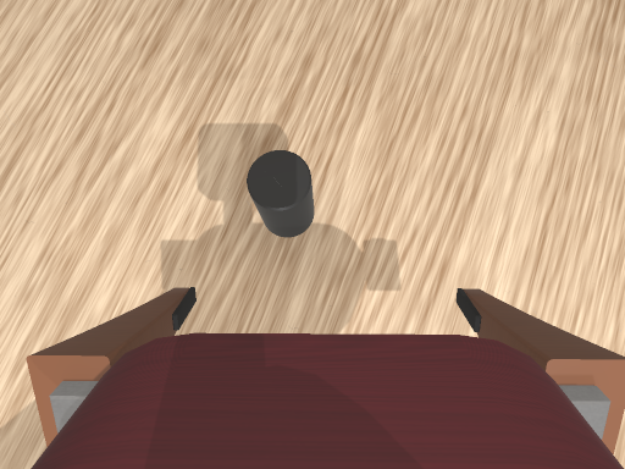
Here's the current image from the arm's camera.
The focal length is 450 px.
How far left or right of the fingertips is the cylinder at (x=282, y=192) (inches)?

Looks like 0.9 in left.

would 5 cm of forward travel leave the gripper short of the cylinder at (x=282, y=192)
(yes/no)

yes

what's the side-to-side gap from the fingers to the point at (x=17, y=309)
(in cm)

19.5 cm left, approximately.

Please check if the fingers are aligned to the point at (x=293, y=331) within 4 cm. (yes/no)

no

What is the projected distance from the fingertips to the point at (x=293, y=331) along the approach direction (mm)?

105 mm.

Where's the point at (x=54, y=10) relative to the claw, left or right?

Pretty sure it's left.

